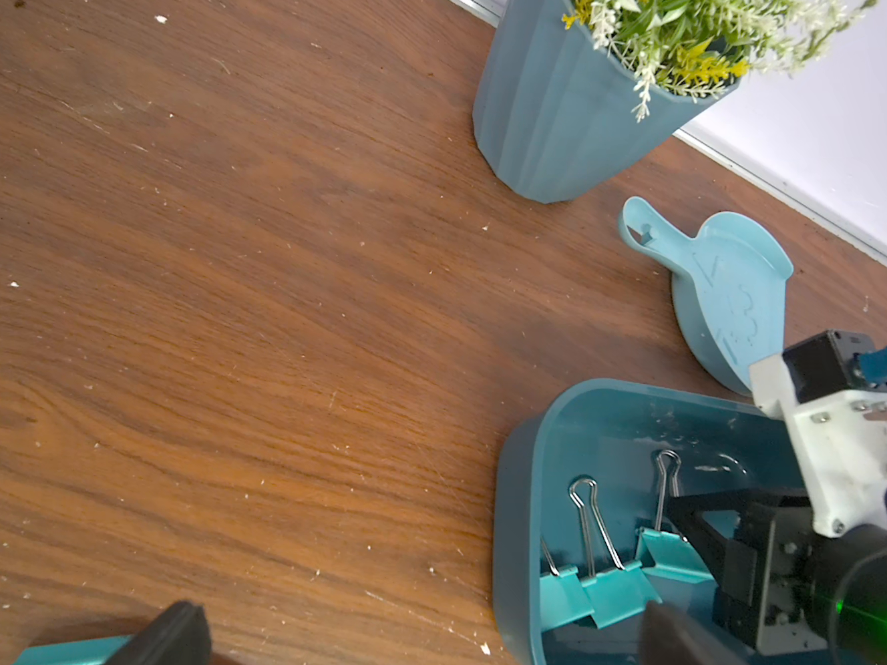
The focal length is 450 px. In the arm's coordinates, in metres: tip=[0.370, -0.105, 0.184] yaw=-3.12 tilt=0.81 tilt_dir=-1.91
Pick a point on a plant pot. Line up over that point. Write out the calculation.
Plant pot: at (560, 134)
Spot straight below the gripper: (310, 528)
Error right in the image ~ 0.124 m
Error up in the image ~ 0.210 m
Image right, in the arm's axes = (cos(yaw), sin(yaw)) = (cos(-3.12), sin(-3.12)) = (-1.000, -0.022)
Image up, in the arm's axes = (-sin(yaw), cos(yaw)) = (0.022, -1.000)
Move = error right * image right + error up * image up = 0.124 * (-1.000, -0.022) + 0.210 * (0.022, -1.000) = (-0.119, -0.213) m
New position = tip + move = (0.370, -0.105) + (-0.119, -0.213) = (0.251, -0.318) m
Length of the move = sqrt((-0.119)**2 + (-0.213)**2) = 0.244 m
Lined up to begin with (within 0.02 m)? 0.244 >= 0.02, so no
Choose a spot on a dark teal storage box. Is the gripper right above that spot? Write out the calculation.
Dark teal storage box: at (610, 420)
Spot straight below the gripper: (310, 528)
Error right in the image ~ 0.188 m
Error up in the image ~ 0.059 m
Image right, in the arm's axes = (cos(yaw), sin(yaw)) = (cos(-3.12), sin(-3.12)) = (-1.000, -0.022)
Image up, in the arm's axes = (-sin(yaw), cos(yaw)) = (0.022, -1.000)
Move = error right * image right + error up * image up = 0.188 * (-1.000, -0.022) + 0.059 * (0.022, -1.000) = (-0.187, -0.063) m
New position = tip + move = (0.370, -0.105) + (-0.187, -0.063) = (0.183, -0.168) m
Length of the move = sqrt((-0.187)**2 + (-0.063)**2) = 0.197 m
Lined up (within 0.02 m)? 0.197 >= 0.02, so no
